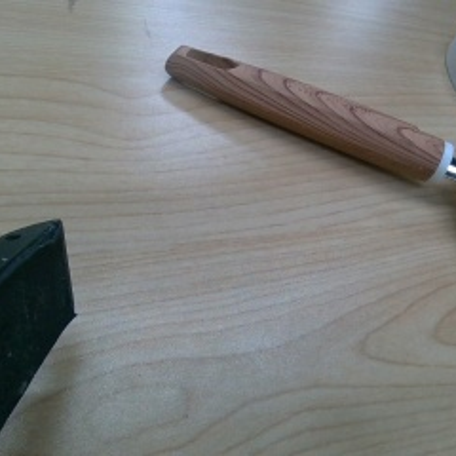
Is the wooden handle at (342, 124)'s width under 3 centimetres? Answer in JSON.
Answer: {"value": true}
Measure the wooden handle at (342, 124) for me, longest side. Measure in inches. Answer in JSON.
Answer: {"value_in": 4.7}
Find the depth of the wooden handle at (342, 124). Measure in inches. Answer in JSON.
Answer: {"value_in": 6.4}
